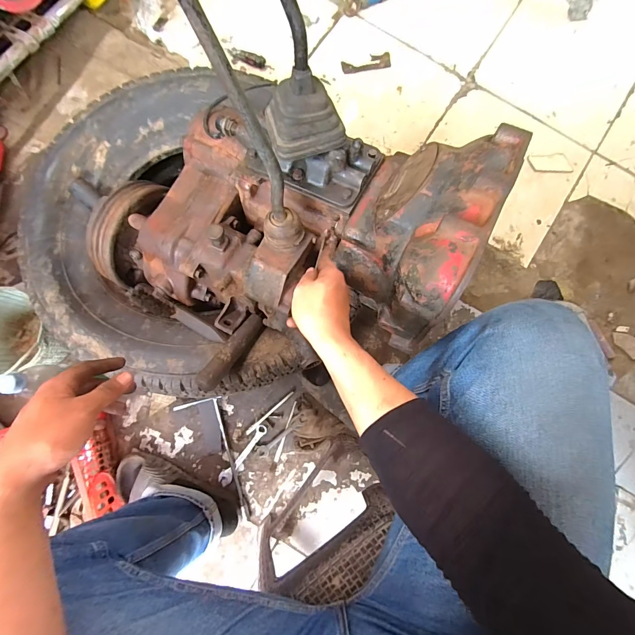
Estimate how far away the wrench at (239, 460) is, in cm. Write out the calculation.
Edges: (264, 425), (221, 484)
Physical size across the line of sight: about 17.4 cm
Apparent size = sqrt((264 - 221)^2 + (484 - 425)^2) = 73 px
Focal length: about 330 px
Depth = focal length * physical size / apparent size = 330 * 17.4 / 73 = 78.7 cm
